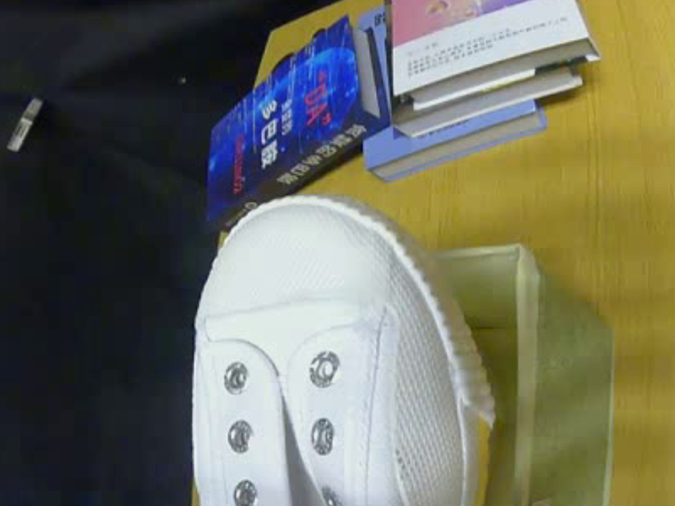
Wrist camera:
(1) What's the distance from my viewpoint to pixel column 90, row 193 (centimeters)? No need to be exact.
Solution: 79 centimeters.
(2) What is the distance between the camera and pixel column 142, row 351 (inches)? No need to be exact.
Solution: 30 inches.
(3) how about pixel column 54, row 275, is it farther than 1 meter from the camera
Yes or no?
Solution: No.
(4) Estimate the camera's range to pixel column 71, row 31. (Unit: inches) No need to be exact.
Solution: 29 inches.
